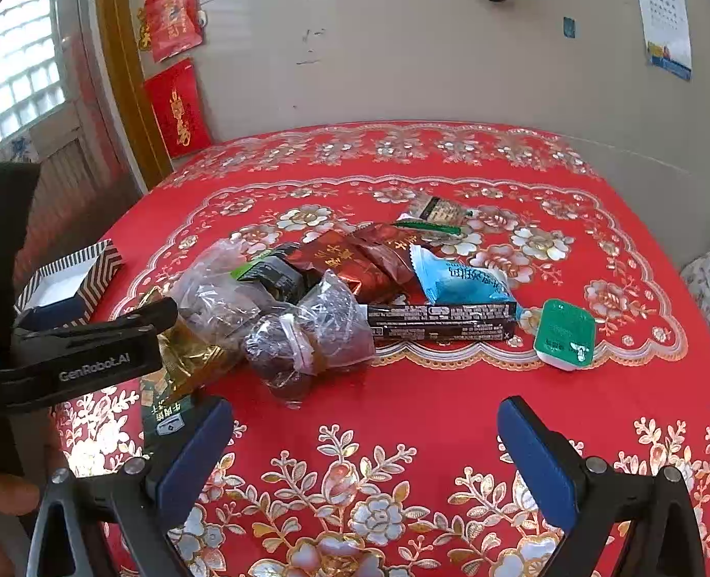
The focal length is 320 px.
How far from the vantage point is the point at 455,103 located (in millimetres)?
561

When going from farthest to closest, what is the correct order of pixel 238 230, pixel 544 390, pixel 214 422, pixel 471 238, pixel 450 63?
pixel 450 63 > pixel 238 230 > pixel 471 238 > pixel 544 390 > pixel 214 422

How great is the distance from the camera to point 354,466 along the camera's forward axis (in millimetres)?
152

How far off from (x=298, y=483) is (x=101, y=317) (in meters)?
0.288

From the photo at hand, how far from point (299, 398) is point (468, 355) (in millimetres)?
112

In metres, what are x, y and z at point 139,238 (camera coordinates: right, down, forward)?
(-0.314, -0.077, 0.382)

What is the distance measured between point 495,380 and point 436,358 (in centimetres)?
4.1

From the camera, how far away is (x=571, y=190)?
1.116 ft

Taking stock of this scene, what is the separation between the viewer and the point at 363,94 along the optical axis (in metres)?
0.585

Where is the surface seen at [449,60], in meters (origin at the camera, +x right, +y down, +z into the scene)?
(0.185, -0.467, 0.500)

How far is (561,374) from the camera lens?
0.561 feet

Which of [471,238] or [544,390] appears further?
[471,238]

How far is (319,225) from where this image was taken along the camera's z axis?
0.325 metres

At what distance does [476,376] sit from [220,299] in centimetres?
17.8

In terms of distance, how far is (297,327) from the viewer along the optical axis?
6.49 inches

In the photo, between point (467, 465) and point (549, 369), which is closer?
point (467, 465)

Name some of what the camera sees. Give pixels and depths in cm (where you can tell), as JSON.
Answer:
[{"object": "knotted clear bag", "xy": [312, 338]}, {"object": "black bar", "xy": [441, 320], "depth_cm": 19.6}, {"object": "green jelly cup", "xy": [563, 333], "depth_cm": 17.3}]

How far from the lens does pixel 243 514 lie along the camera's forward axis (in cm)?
13.3
